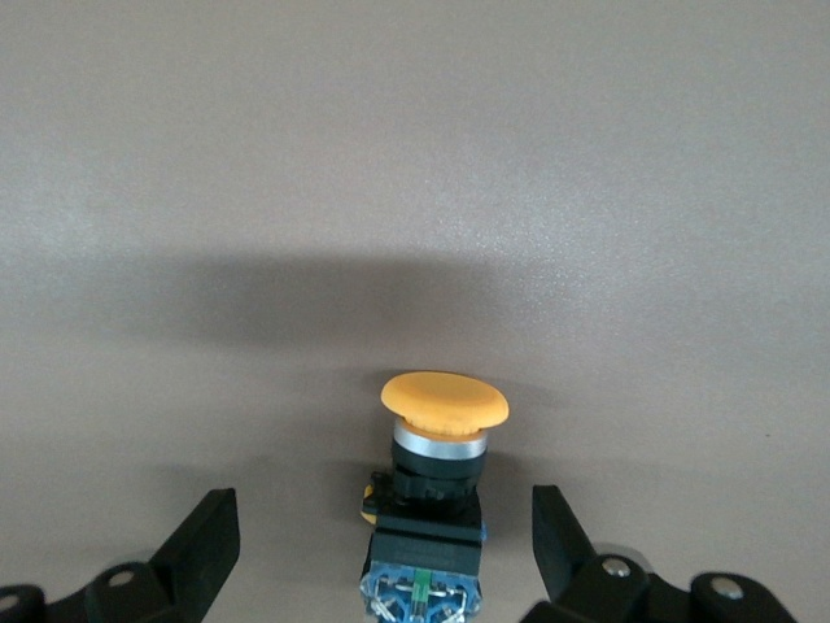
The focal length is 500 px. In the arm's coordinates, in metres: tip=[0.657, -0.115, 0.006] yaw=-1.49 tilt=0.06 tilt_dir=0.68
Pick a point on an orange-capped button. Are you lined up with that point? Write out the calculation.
Orange-capped button: at (445, 400)
Where the gripper would land: (384, 496)
Gap right in the image ≈ 0.021 m
Gap up in the image ≈ 0.033 m
Image right, in the arm's axes = (cos(yaw), sin(yaw)) = (cos(-1.49), sin(-1.49)) = (0.081, -0.997)
Image up, in the arm's axes = (-sin(yaw), cos(yaw)) = (0.997, 0.081)
Move = gap right · image right + gap up · image up = 0.021 · (0.081, -0.997) + 0.033 · (0.997, 0.081) = (0.035, -0.018) m
New position = tip + move = (0.657, -0.115) + (0.035, -0.018) = (0.692, -0.133) m
Length of the move = √(0.035² + (-0.018)²) = 0.039 m
Lined up (within 0.02 m)? 0.039 ≥ 0.02, so no
